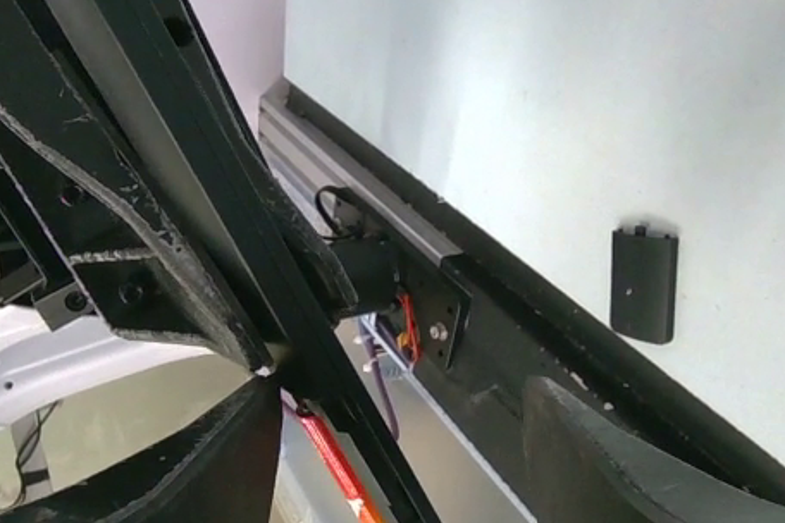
Operator: Check whether the red-orange battery seen at (343, 480) lies right of the TCP.
Robot: No
Operator: What's the distance to the red-orange battery seen at (343, 480) from the camera position? [centimetres]
Robot: 15.7
